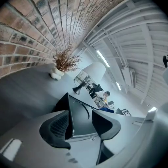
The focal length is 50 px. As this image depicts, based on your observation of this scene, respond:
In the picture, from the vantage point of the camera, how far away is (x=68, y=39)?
0.69 metres

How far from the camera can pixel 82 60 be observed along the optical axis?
128.69 inches

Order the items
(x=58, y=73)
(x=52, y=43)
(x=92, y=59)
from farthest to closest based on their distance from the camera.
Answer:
(x=92, y=59) > (x=52, y=43) > (x=58, y=73)

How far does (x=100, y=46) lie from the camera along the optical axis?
7.668 feet

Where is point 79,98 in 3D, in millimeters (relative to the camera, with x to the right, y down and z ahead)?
(-39, 133, 438)

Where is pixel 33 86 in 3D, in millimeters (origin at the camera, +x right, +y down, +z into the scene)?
(-214, 10, 153)

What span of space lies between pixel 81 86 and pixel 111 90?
4.66 metres

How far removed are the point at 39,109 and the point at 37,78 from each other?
0.17 m

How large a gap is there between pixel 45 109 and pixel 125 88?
15.415 feet

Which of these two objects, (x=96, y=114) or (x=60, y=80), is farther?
(x=60, y=80)

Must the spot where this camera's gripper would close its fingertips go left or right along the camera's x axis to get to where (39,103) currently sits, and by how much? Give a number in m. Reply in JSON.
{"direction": "left", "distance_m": 0.155}

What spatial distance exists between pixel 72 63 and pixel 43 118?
349 mm

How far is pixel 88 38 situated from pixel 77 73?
7.717 feet

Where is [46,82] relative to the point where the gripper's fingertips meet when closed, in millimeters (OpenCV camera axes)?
(-215, -62, 132)

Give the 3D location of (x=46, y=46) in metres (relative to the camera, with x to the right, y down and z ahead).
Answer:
(-0.366, -0.378, 0.339)

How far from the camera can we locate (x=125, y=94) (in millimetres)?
3518

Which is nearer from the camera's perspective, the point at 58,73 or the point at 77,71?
the point at 58,73

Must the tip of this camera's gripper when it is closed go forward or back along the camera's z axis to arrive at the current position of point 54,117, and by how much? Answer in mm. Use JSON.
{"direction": "back", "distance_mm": 46}

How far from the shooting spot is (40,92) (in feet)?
0.53

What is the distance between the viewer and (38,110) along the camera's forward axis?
0.357 feet

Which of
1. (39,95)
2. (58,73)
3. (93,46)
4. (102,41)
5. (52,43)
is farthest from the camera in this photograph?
(93,46)

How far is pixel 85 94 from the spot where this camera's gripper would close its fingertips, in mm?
598

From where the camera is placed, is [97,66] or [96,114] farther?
[97,66]

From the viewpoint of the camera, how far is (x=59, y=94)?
26.6 cm

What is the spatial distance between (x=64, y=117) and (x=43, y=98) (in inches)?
5.82

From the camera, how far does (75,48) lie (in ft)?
9.50

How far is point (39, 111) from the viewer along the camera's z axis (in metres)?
0.11
